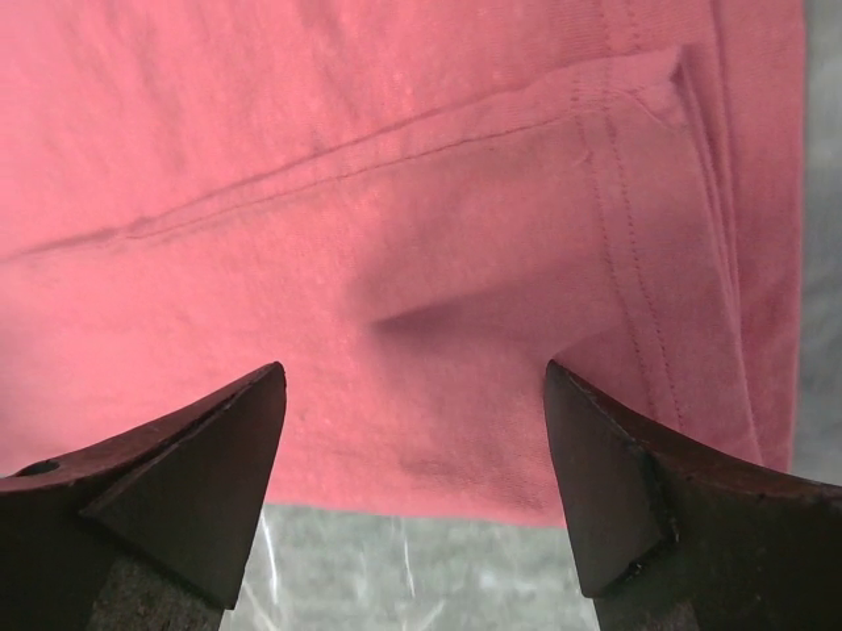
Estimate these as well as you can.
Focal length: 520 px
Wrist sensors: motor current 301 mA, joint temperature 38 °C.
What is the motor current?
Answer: 301 mA
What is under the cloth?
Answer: The cloth is on a grey surface with pale streaks.
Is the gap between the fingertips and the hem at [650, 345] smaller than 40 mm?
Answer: nope
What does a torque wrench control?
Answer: How tightly a fastener is turned
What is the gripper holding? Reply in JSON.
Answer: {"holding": null}
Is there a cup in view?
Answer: No, there is no cup in view.
